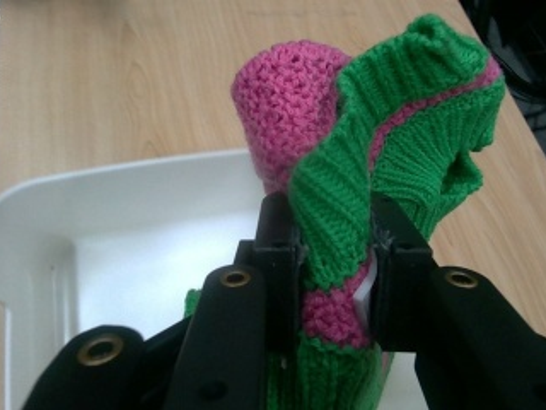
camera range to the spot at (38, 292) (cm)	27.8
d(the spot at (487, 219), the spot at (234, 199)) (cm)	29.1
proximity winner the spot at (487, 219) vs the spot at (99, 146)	spot at (99, 146)
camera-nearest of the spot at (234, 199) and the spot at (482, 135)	spot at (482, 135)
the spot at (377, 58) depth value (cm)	8.3
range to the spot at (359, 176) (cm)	8.3
